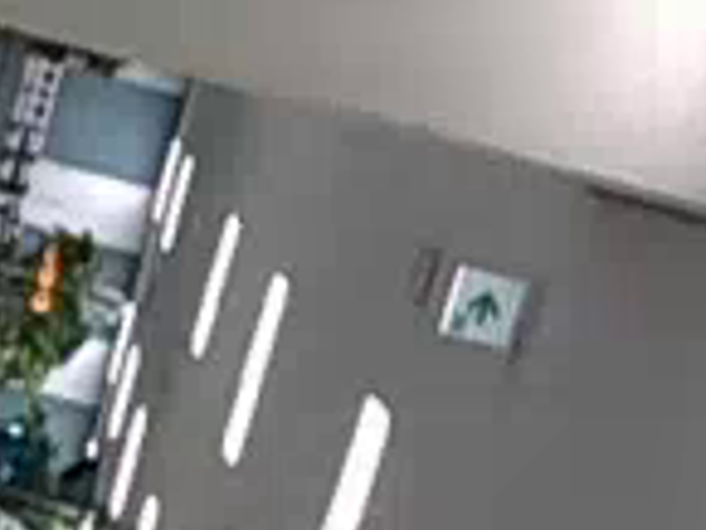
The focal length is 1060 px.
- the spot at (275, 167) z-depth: 8.11 m
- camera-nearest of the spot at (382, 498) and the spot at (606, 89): the spot at (606, 89)
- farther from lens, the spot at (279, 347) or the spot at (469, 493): the spot at (279, 347)
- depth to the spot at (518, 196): 3.88 m
